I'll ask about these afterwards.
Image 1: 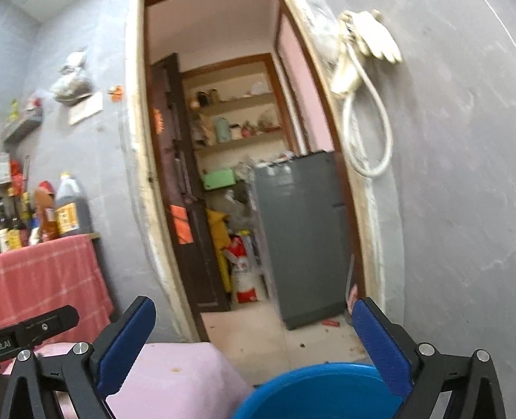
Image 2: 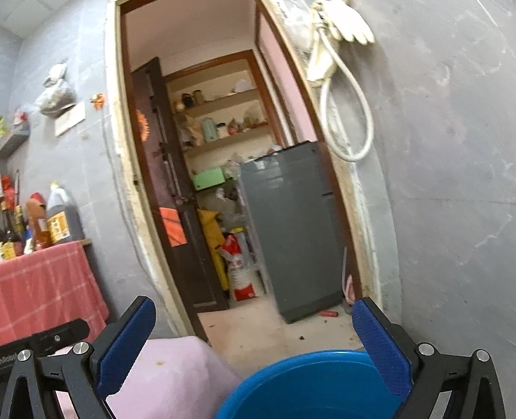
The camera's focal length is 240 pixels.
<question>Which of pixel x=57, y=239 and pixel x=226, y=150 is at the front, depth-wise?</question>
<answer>Pixel x=57, y=239</answer>
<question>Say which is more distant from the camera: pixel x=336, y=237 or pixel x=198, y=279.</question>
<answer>Pixel x=198, y=279</answer>
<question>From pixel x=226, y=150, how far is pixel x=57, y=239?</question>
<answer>1614 millimetres</answer>
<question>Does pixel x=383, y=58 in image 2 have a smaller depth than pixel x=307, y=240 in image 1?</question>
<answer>Yes</answer>
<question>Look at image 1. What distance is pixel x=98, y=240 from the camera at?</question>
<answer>720 millimetres</answer>
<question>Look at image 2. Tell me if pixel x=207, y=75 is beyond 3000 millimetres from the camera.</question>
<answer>No</answer>
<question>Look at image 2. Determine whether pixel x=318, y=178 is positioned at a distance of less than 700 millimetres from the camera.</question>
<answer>No</answer>
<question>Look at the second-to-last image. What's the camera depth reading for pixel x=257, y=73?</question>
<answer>2068 millimetres</answer>
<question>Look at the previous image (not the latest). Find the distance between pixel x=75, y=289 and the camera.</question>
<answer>516 millimetres</answer>
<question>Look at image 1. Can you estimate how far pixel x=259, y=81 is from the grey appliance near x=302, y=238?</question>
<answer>1696 millimetres</answer>
